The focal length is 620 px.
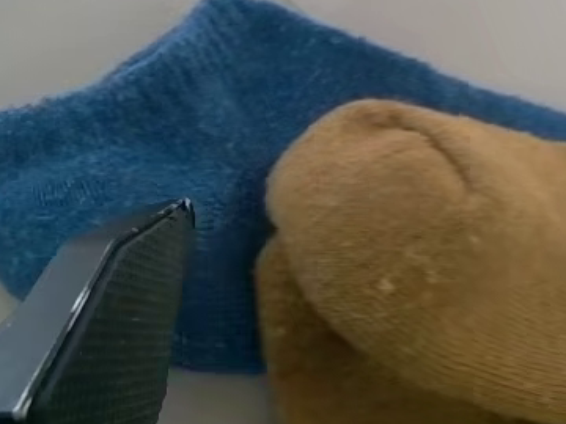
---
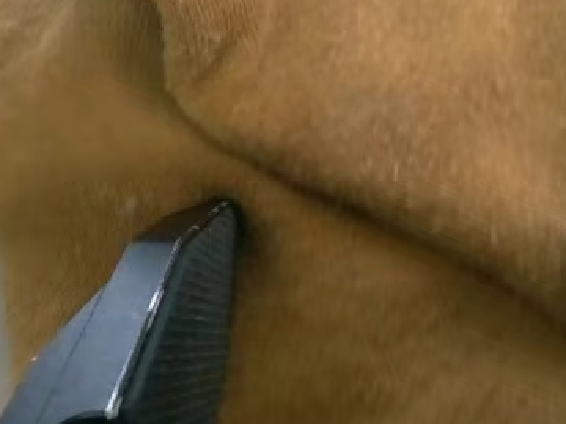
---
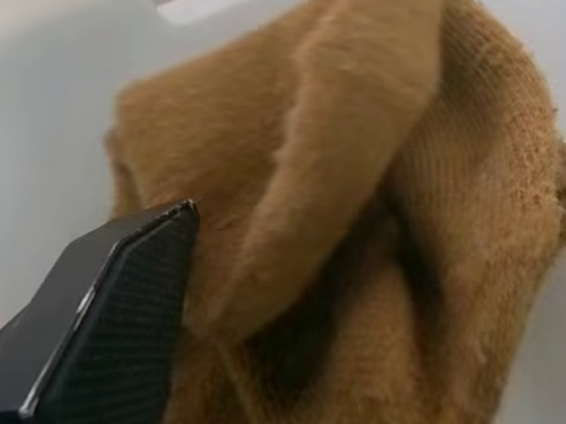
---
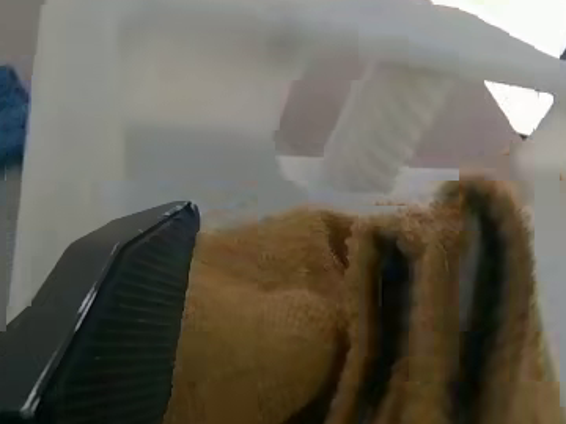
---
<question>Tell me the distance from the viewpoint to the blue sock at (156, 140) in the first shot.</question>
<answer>12.0 centimeters</answer>
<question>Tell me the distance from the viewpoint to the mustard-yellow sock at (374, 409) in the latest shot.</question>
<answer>10.6 centimeters</answer>
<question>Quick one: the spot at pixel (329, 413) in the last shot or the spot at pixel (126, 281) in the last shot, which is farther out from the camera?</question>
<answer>the spot at pixel (329, 413) in the last shot</answer>
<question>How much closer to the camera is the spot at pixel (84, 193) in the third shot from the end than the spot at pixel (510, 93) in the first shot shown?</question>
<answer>8.7 centimeters</answer>
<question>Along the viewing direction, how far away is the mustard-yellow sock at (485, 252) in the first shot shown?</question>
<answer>9.6 centimeters</answer>
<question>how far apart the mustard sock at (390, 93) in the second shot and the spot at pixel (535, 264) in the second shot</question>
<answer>3.5 centimeters</answer>
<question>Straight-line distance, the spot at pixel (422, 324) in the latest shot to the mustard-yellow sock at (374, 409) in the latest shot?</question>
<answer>1.6 centimeters</answer>
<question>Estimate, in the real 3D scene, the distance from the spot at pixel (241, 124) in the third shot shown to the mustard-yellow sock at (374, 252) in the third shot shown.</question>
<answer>3.1 centimeters</answer>
